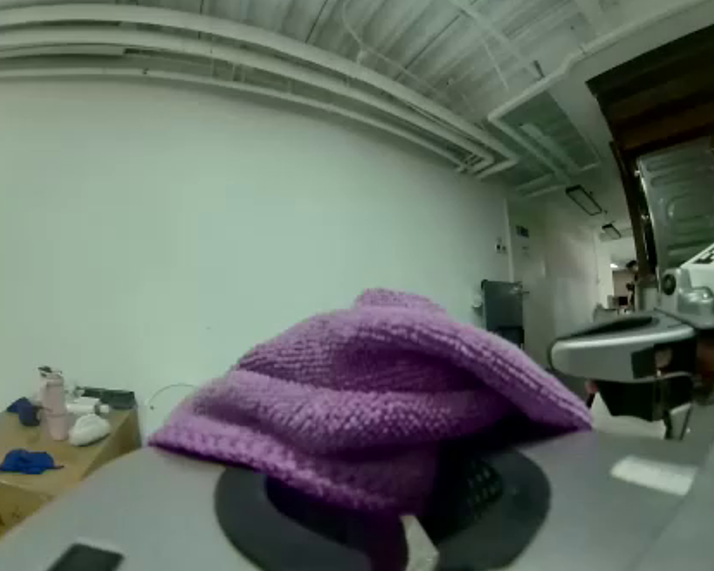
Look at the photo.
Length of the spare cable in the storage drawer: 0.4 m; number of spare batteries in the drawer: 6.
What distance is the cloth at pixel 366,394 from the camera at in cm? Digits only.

7

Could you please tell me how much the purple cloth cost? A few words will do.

Can't tell from the photo.

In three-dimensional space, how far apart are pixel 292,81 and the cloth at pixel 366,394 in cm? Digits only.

198

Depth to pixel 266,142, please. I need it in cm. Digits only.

149

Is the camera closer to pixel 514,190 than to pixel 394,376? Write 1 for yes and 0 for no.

0

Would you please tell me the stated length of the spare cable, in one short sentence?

The spare cable is stated to be 0.4 m long.

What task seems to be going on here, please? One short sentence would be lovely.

A robot or hand-held gripper seems to be handling a purple cloth.

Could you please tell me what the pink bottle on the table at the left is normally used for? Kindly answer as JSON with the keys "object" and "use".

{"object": "bottle", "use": "holding drinks"}

